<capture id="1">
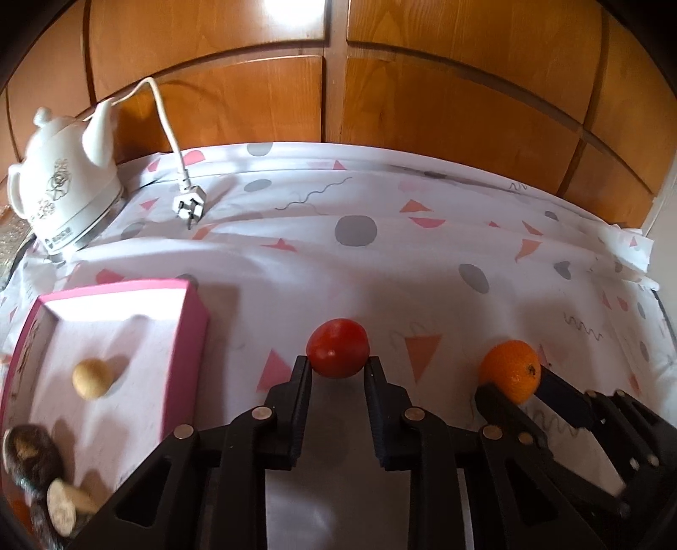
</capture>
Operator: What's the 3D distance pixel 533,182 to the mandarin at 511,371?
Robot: ~355 mm.
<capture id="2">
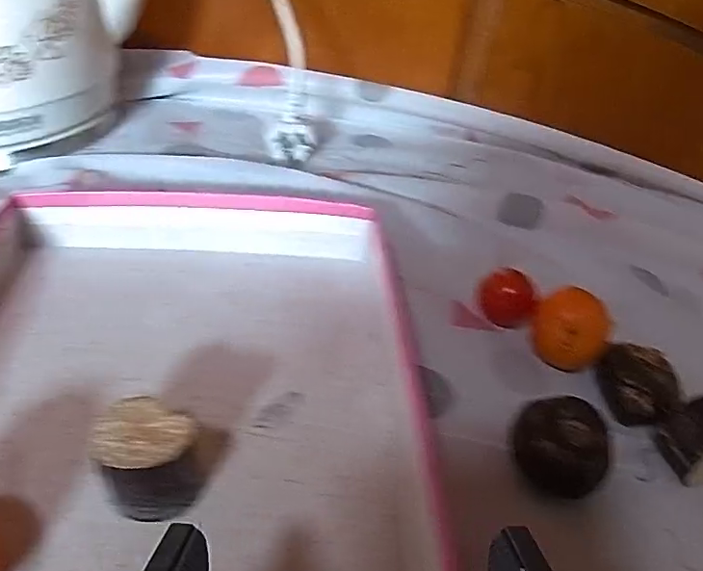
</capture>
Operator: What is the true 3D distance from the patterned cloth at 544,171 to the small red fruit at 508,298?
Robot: ~219 mm.
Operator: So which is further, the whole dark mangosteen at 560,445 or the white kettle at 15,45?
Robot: The white kettle.
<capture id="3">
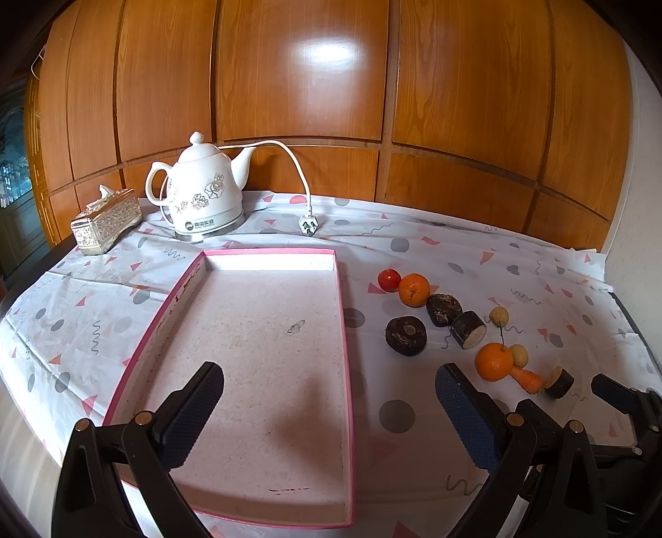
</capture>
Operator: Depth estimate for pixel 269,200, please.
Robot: ~513 mm.
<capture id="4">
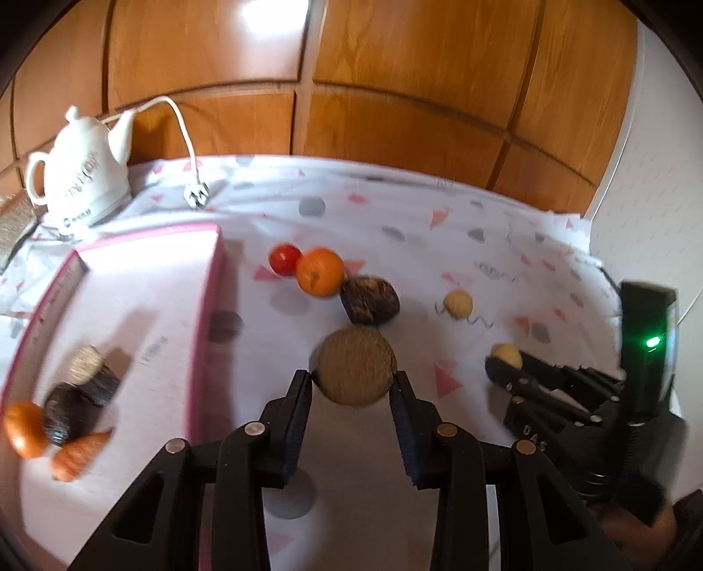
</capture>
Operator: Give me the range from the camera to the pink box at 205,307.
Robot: ~168 mm.
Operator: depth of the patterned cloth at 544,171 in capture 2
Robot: ~460 mm.
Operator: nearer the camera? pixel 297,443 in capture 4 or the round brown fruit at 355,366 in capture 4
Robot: Pixel 297,443 in capture 4.
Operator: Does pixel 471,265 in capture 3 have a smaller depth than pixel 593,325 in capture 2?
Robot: No.
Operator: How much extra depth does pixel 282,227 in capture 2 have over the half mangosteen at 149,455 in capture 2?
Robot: ~137 mm.
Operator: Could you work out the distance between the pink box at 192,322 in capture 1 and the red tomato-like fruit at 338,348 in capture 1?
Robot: ~78 mm.
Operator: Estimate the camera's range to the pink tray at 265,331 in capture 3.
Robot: ~252 mm.
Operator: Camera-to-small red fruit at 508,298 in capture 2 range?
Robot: ~282 mm.
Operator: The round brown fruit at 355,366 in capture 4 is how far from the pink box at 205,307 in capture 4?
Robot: ~120 mm.
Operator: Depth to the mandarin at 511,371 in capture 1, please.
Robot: ~112 mm.
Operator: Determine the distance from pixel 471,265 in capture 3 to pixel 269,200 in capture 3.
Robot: ~419 mm.
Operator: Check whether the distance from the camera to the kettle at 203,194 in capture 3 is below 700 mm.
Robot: Yes.
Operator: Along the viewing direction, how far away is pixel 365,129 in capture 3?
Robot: ~440 mm.
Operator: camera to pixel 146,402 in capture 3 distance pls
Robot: ~168 mm.
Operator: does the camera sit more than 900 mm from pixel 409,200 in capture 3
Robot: No.
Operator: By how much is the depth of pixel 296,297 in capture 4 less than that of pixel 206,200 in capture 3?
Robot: 173 mm.
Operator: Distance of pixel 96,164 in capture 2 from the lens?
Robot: ~346 mm.
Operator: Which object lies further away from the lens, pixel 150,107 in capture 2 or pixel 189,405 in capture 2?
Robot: Pixel 150,107 in capture 2.
